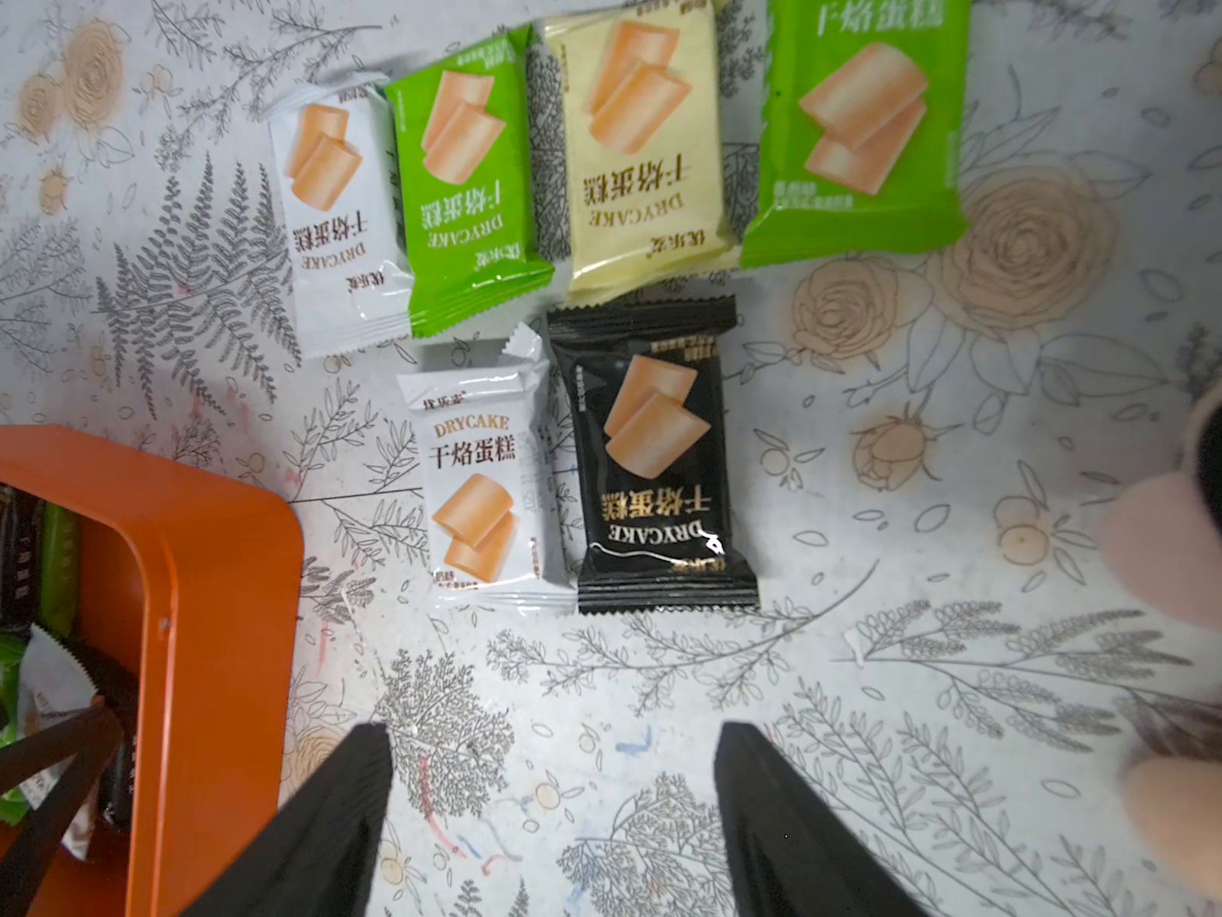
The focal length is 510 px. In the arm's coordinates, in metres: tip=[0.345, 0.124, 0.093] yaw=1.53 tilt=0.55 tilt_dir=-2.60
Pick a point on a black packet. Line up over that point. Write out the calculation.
Black packet: at (664, 562)
Spot straight below the gripper: (630, 620)
Gap right in the picture ≈ 0.013 m
Gap up in the picture ≈ 0.022 m
Picture right, in the arm's axes = (cos(yaw), sin(yaw)) = (cos(1.53), sin(1.53)) = (0.041, 0.999)
Picture up, in the arm's axes = (-sin(yaw), cos(yaw)) = (-0.999, 0.041)
Move = gap right × picture right + gap up × picture up = 0.013 × (0.041, 0.999) + 0.022 × (-0.999, 0.041) = (-0.021, 0.014) m
New position = tip + move = (0.345, 0.124) + (-0.021, 0.014) = (0.324, 0.138) m
Distance to move = √((-0.021)² + 0.014²) = 0.025 m
Lined up before moving (within 0.02 m)? 0.025 ≥ 0.02, so no
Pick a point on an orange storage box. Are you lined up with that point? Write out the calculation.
Orange storage box: at (190, 542)
Spot straight below the gripper: (630, 620)
Gap right in the picture ≈ -0.139 m
Gap up in the picture ≈ 0.022 m
Picture right, in the arm's axes = (cos(yaw), sin(yaw)) = (cos(1.53), sin(1.53)) = (0.041, 0.999)
Picture up, in the arm's axes = (-sin(yaw), cos(yaw)) = (-0.999, 0.041)
Move = gap right × picture right + gap up × picture up = -0.139 × (0.041, 0.999) + 0.022 × (-0.999, 0.041) = (-0.028, -0.138) m
New position = tip + move = (0.345, 0.124) + (-0.028, -0.138) = (0.317, -0.014) m
Distance to move = √((-0.028)² + (-0.138)²) = 0.141 m
Lined up (within 0.02 m)? 0.141 ≥ 0.02, so no
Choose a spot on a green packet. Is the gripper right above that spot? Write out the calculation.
Green packet: at (460, 106)
Spot straight below the gripper: (630, 620)
Gap right in the picture ≈ -0.050 m
Gap up in the picture ≈ 0.152 m
Picture right, in the arm's axes = (cos(yaw), sin(yaw)) = (cos(1.53), sin(1.53)) = (0.041, 0.999)
Picture up, in the arm's axes = (-sin(yaw), cos(yaw)) = (-0.999, 0.041)
Move = gap right × picture right + gap up × picture up = -0.050 × (0.041, 0.999) + 0.152 × (-0.999, 0.041) = (-0.154, -0.044) m
New position = tip + move = (0.345, 0.124) + (-0.154, -0.044) = (0.191, 0.080) m
Distance to move = √((-0.154)² + (-0.044)²) = 0.160 m
Lined up (within 0.02 m)? 0.160 ≥ 0.02, so no
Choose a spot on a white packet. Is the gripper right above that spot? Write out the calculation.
White packet: at (338, 173)
Spot straight below the gripper: (630, 620)
Gap right in the picture ≈ -0.098 m
Gap up in the picture ≈ 0.140 m
Picture right, in the arm's axes = (cos(yaw), sin(yaw)) = (cos(1.53), sin(1.53)) = (0.041, 0.999)
Picture up, in the arm's axes = (-sin(yaw), cos(yaw)) = (-0.999, 0.041)
Move = gap right × picture right + gap up × picture up = -0.098 × (0.041, 0.999) + 0.140 × (-0.999, 0.041) = (-0.144, -0.092) m
New position = tip + move = (0.345, 0.124) + (-0.144, -0.092) = (0.201, 0.032) m
Distance to move = √((-0.144)² + (-0.092)²) = 0.171 m
Lined up (within 0.02 m)? 0.171 ≥ 0.02, so no
